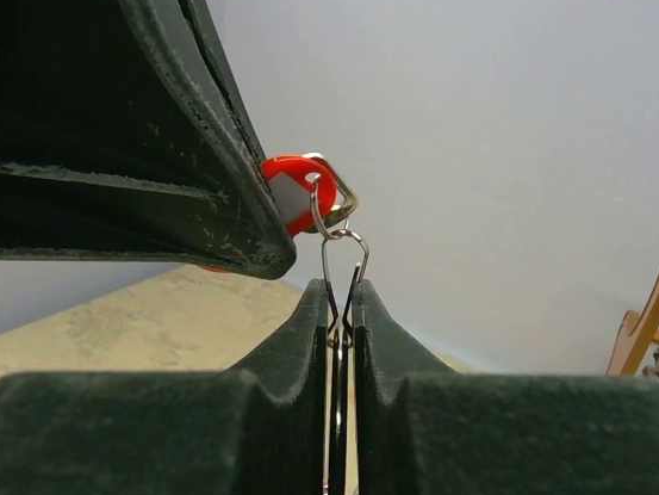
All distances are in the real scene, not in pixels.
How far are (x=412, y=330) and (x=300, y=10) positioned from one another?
0.538 metres

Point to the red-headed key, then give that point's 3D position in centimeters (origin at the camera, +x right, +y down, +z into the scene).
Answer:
(297, 187), at (-0.8, -1.5, 11.5)

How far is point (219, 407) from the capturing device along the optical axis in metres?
0.033

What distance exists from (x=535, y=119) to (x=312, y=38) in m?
0.363

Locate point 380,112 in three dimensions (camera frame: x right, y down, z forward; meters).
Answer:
(0.077, -0.201, 0.693)

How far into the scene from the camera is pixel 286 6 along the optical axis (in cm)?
73.7

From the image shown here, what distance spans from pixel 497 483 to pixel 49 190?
9.6 cm

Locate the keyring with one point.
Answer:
(344,255)

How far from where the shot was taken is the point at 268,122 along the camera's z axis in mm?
819

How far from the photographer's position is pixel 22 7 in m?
0.070

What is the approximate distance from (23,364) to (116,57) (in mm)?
630

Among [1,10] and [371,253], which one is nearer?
[1,10]

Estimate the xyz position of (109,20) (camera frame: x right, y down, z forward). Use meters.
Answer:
(-0.034, -0.035, 0.073)

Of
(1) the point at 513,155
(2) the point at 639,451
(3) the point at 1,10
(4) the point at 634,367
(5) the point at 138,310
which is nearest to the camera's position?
(2) the point at 639,451

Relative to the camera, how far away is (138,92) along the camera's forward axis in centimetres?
8.3

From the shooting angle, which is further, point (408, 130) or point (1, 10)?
point (408, 130)

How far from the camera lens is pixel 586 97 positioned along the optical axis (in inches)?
21.13

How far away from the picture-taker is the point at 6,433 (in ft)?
0.107

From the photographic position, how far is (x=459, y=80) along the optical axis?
2.023 feet
